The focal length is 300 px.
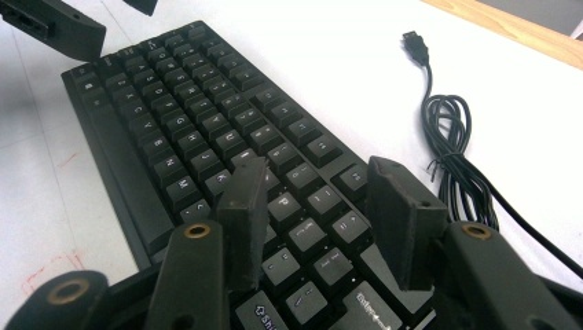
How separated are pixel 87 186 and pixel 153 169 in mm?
52

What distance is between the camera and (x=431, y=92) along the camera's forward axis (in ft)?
0.79

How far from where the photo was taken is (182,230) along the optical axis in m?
0.07

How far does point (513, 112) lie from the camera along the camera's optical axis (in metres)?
0.22

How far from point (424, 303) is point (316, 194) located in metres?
0.07

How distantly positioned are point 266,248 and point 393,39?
24.5cm

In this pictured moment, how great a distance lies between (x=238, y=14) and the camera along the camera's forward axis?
32.2 cm

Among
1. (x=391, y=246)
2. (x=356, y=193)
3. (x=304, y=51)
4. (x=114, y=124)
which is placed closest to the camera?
(x=391, y=246)

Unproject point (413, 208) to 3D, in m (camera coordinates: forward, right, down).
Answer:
(0.069, 0.028, 0.010)

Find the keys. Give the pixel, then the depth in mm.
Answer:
[301,175], 162 mm

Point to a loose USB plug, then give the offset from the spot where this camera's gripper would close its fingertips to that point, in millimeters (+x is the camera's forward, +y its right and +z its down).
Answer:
(414, 37), offset (162, 105, -123)

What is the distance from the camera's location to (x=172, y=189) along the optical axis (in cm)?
16.1

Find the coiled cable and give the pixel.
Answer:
(446, 117)

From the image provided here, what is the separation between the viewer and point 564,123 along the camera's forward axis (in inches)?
8.53

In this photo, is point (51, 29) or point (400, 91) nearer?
point (51, 29)

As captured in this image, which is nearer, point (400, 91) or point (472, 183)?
point (472, 183)

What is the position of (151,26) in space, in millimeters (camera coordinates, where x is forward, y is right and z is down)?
(310, -145, -144)

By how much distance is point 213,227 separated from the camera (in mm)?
70

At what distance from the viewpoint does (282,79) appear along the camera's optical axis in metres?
0.25

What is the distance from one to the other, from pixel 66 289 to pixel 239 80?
0.594ft
